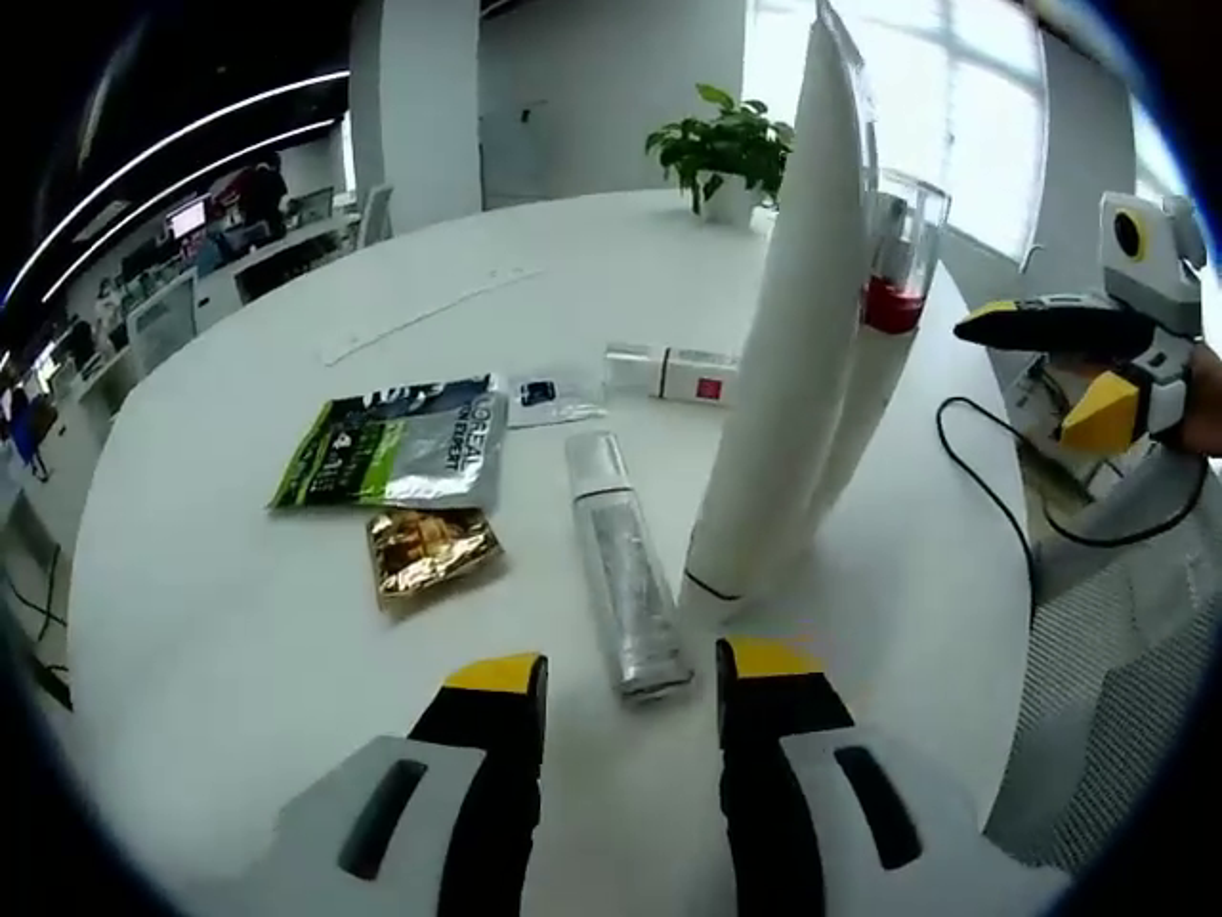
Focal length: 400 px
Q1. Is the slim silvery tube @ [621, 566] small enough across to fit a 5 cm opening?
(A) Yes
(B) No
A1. A

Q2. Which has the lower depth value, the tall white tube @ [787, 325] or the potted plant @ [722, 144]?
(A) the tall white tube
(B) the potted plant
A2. A

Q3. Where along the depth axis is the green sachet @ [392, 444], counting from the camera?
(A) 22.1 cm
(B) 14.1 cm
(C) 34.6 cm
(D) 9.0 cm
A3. A

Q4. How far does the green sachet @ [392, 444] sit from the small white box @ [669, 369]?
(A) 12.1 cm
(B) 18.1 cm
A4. B

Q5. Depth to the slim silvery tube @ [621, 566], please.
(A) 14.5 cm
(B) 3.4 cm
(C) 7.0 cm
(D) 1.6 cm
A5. A

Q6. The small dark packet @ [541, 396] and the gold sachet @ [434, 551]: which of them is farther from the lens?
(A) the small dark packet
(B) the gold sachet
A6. A

